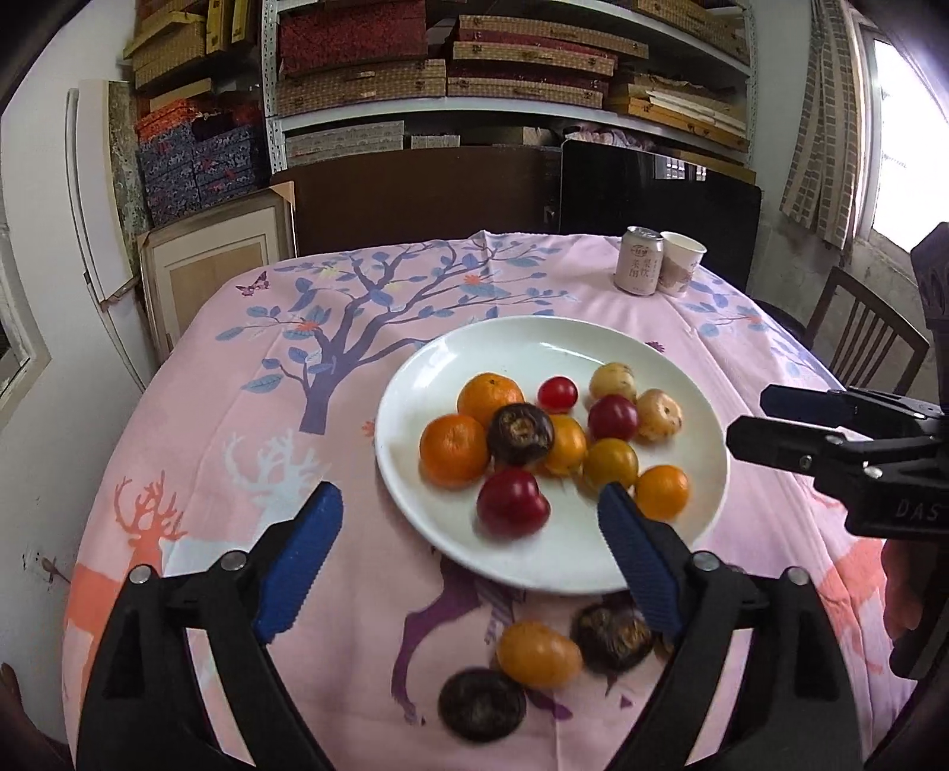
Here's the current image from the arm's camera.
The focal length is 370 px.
An instruction says 'move ___ from the paper cup located at 683,252 to reach the dark fruit located at 522,429' in the camera's view. Which word would make it wrong, left or right?
right

A box must be placed so both the paper cup located at 683,252 and the dark fruit located at 522,429 are to its left in the image. Which one should it sit just beside, the dark fruit located at 522,429 or the paper cup located at 683,252?
the paper cup

Towing the drink can located at 640,247 and the dark fruit located at 522,429 away from the lens together, is the dark fruit located at 522,429 the trailing one?
yes

In a nearest-first ordering of the dark fruit located at 522,429 and the drink can located at 640,247 by distance from the camera, would placing the drink can located at 640,247 first be wrong or correct?
wrong

A laser rangefinder at the camera fires one pulse that strikes both the orange located at 452,445 and the paper cup located at 683,252. Does the reflection off the orange located at 452,445 come back later?
no

